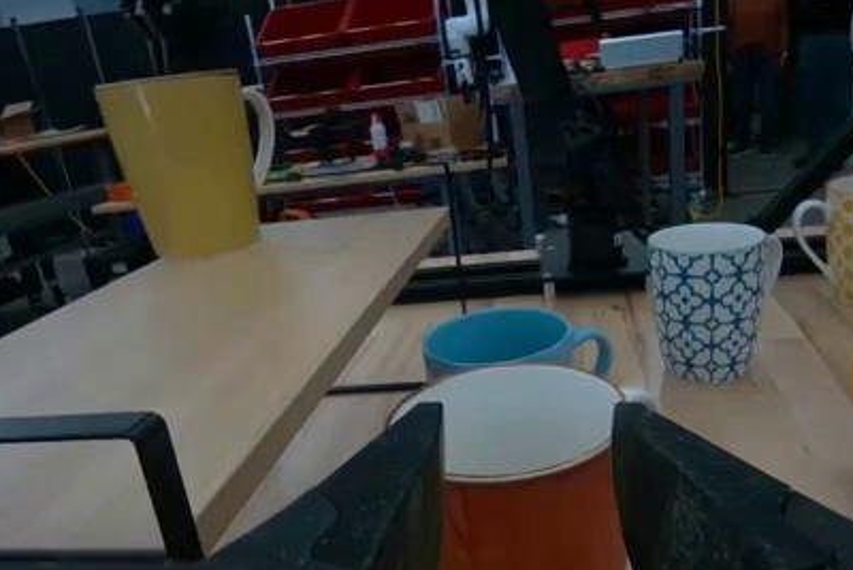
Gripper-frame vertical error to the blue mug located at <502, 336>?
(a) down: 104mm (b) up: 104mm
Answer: a
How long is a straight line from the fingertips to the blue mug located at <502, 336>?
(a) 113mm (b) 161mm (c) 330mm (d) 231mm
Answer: c
